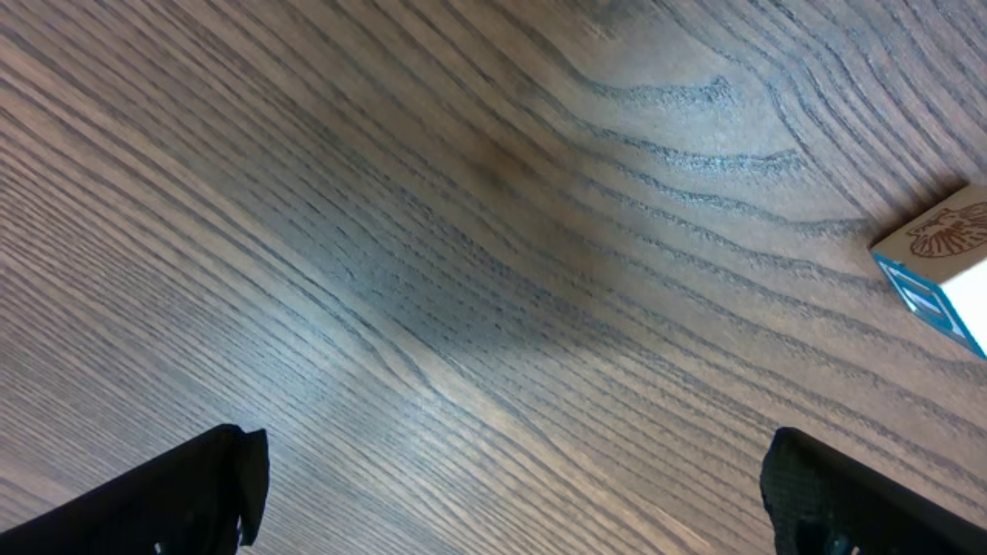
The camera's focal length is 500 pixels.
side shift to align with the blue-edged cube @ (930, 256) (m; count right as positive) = +0.11
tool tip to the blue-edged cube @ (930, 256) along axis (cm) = 5
